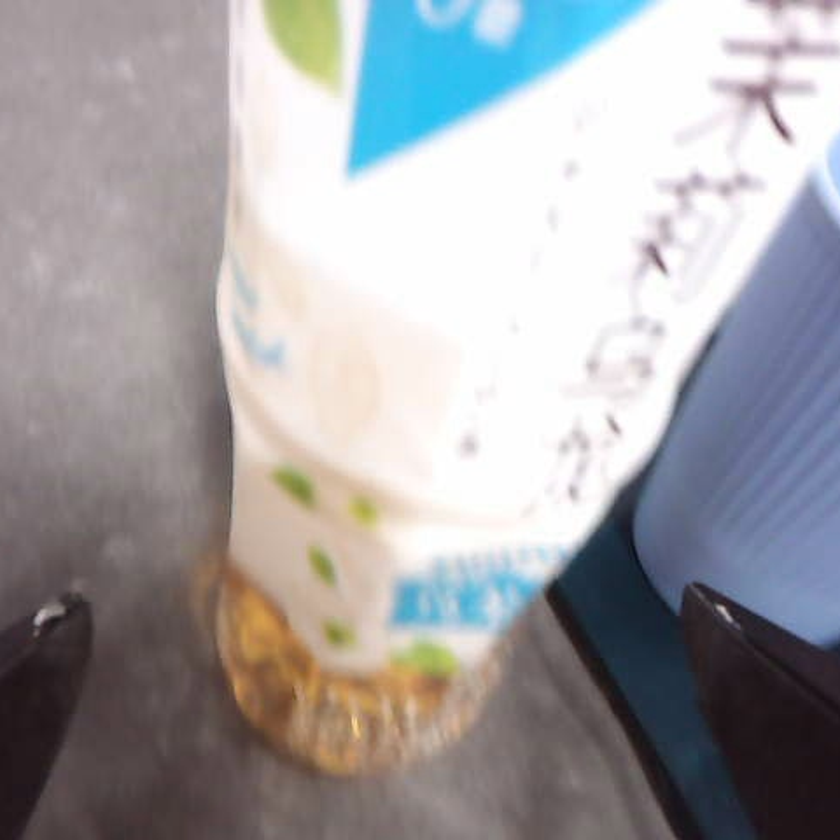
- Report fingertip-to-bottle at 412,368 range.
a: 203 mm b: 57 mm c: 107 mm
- b
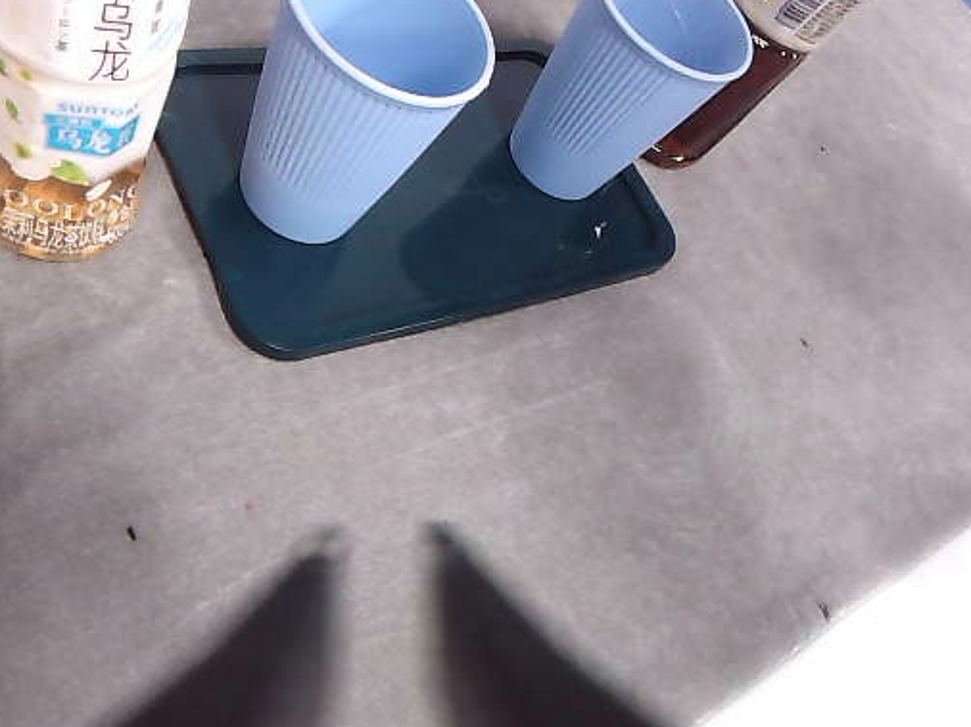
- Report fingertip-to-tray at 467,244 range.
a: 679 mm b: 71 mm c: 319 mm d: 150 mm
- c
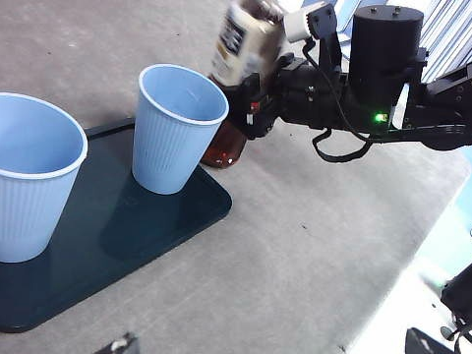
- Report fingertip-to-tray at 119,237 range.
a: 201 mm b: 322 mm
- b
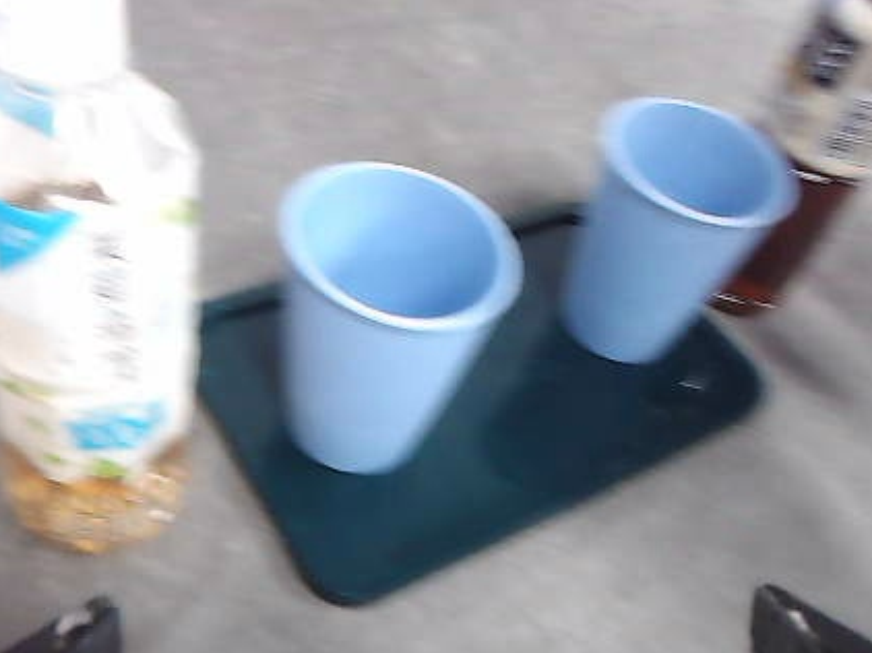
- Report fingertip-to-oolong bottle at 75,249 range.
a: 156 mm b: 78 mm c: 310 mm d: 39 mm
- a
